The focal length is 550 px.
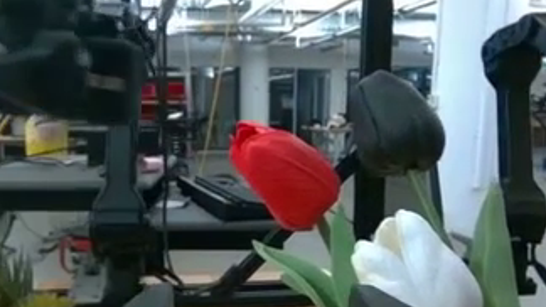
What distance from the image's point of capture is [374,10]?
0.747 m

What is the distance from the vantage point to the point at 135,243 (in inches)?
29.19

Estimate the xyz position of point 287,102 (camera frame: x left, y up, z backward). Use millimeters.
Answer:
(-99, 398, -4428)

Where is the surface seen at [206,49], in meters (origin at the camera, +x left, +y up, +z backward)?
(0.545, 0.823, -4.454)

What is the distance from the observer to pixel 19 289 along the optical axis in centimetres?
59.4

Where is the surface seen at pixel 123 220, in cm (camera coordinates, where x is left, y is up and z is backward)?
(20.3, -9.0, -72.0)

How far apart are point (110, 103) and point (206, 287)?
0.445 metres

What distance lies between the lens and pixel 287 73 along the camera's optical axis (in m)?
4.413

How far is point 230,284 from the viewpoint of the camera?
781 millimetres

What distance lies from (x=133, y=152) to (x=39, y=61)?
407mm

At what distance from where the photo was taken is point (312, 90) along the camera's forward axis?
14.572 ft

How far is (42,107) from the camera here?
0.359 meters

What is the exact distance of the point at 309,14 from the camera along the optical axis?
14.848ft

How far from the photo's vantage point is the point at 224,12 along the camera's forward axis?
4.458 m
